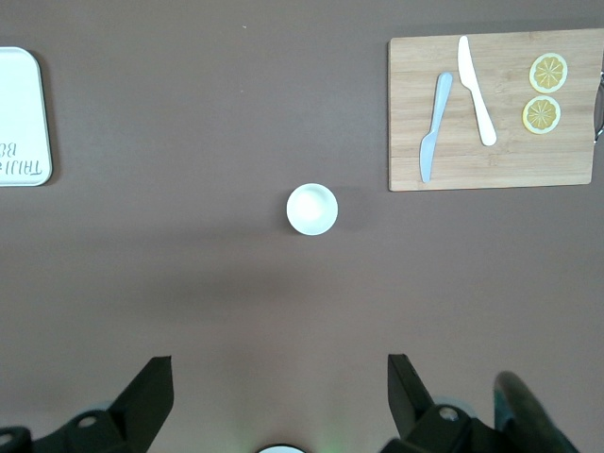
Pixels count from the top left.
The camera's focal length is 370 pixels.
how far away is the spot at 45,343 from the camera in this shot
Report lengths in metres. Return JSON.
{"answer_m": 0.669}
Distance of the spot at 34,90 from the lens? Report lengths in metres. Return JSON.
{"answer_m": 0.592}
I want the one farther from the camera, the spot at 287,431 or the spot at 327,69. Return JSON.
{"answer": "spot at 287,431"}
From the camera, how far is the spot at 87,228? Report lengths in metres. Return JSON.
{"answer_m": 0.632}
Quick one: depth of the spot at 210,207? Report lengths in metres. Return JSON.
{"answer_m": 0.621}
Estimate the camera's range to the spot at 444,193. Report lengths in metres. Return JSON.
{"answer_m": 0.607}
